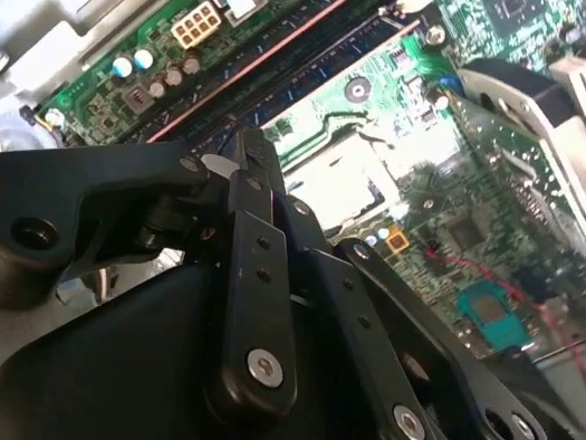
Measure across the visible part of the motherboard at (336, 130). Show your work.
Real size ≈ 19.3 cm
Endpoints: (57, 130), (539, 130)
Size in the image = 539 - 57 = 482 px
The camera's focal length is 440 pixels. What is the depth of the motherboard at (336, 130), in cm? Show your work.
Distance from the camera = focal length · real size / size in the image = 440 · 19.3 / 482 = 17.6 cm
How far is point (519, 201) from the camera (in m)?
0.195
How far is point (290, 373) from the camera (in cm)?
6.4
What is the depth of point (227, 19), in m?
0.178
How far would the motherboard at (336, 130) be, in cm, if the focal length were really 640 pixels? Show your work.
Distance from the camera = focal length · real size / size in the image = 640 · 19.3 / 482 = 25.6 cm
